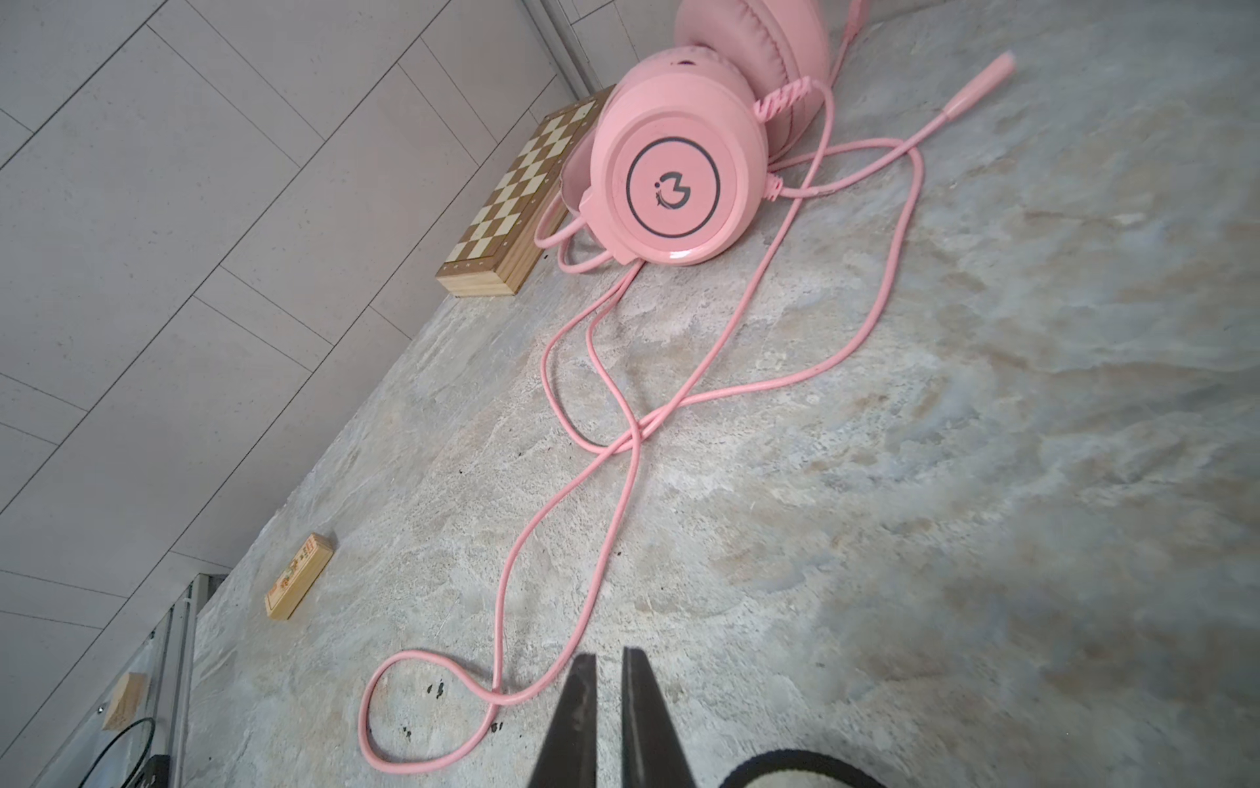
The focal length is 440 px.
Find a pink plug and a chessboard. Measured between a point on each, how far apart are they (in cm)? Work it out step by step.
Pink plug: at (999, 69), depth ≈ 20.4 cm
Chessboard: at (487, 266), depth ≈ 40.5 cm
Difference across the image ≈ 29.1 cm
Depth difference = 40.5 - 20.4 = 20.1 cm
Straight-line distance = sqrt(difference across the image^2 + depth difference^2) = sqrt(29.1^2 + 20.1^2) = 35.4 cm
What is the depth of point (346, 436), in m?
0.48
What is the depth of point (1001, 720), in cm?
12.0
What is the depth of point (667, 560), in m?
0.20
